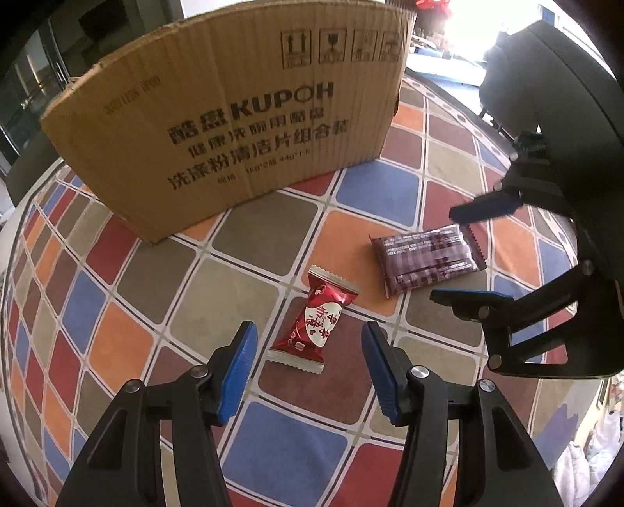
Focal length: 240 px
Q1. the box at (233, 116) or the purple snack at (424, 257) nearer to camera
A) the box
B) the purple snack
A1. A)

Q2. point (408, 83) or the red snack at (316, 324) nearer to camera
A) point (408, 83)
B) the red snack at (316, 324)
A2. B)

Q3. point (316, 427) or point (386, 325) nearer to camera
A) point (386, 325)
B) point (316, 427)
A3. B)

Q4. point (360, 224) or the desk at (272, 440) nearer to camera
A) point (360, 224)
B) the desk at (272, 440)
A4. B)

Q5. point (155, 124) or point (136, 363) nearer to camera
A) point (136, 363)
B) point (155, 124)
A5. B)

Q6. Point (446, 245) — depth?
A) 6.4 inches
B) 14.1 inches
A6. A)

